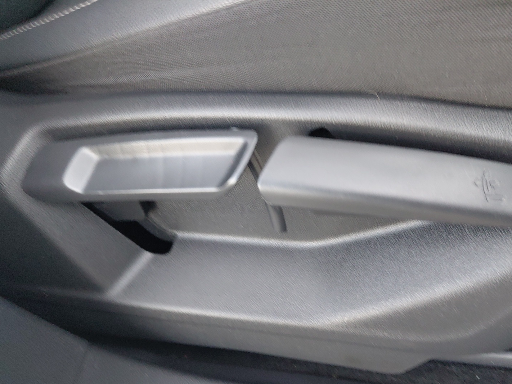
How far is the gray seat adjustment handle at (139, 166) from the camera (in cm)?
27.2
